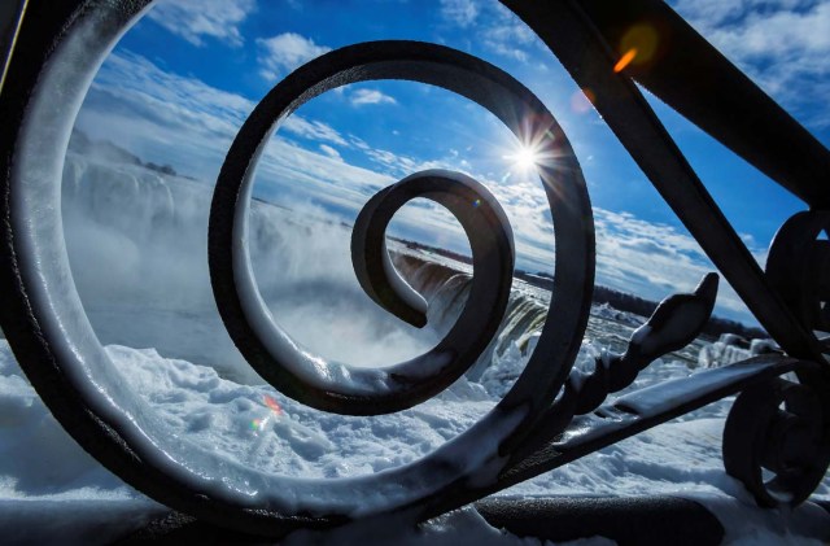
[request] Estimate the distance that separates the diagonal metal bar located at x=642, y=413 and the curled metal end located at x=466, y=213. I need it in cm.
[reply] 14.6 centimetres.
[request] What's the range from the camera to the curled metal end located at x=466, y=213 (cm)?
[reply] 25.9 centimetres.
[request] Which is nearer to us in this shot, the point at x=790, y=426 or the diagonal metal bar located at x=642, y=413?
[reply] The diagonal metal bar located at x=642, y=413.
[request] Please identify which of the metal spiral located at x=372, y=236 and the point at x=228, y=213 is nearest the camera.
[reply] The point at x=228, y=213.
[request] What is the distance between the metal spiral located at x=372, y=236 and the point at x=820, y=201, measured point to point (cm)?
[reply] 33.0 centimetres.
